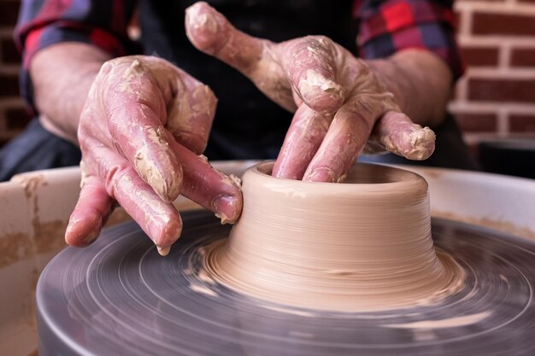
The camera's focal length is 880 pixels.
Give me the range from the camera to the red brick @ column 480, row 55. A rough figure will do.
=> 8 feet
